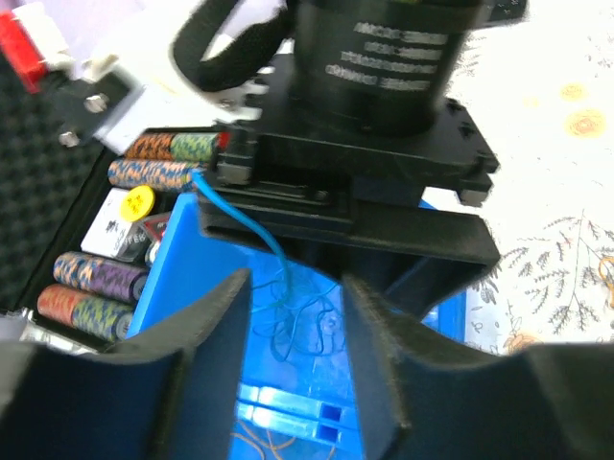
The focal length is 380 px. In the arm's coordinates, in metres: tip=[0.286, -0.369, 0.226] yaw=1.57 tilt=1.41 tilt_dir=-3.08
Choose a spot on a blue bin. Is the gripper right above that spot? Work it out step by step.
Blue bin: at (310, 412)
Spot straight below the gripper: (296, 278)
Gap right in the image: about -0.029 m (as if seen from straight overhead; perspective puts the point's pixel right of the landing spot)
Gap up in the image: about -0.041 m
Image right, in the arm's axes = (cos(yaw), sin(yaw)) = (cos(1.57), sin(1.57)) = (0.001, 1.000)
Image up, in the arm's axes = (-sin(yaw), cos(yaw)) = (-1.000, 0.001)
Move = gap right * image right + gap up * image up = -0.029 * (0.001, 1.000) + (-0.041) * (-1.000, 0.001) = (0.041, -0.029) m
Target = tip + move = (0.286, -0.369) + (0.041, -0.029) = (0.327, -0.398) m
Distance to move = sqrt(0.041^2 + (-0.029)^2) = 0.050 m
Lined up (within 0.02 m)? 0.050 >= 0.02, so no
